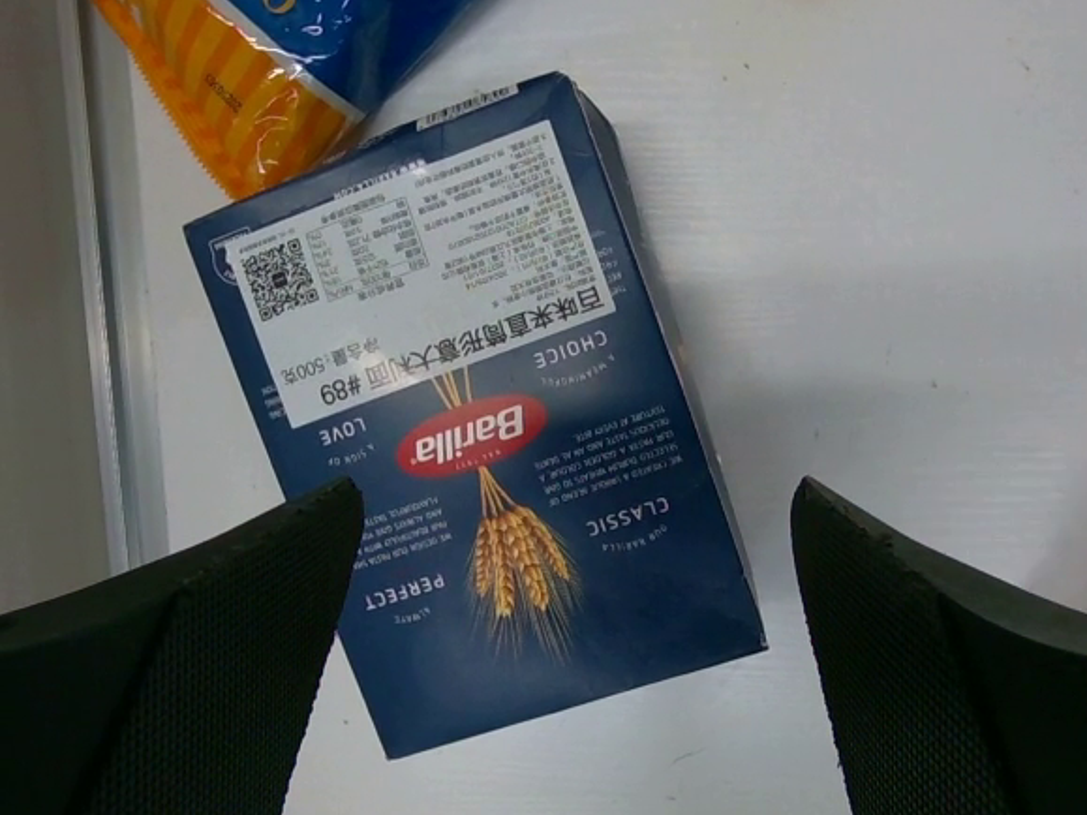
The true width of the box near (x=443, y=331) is 13.6 centimeters.
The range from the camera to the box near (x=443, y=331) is 23.5 centimeters.
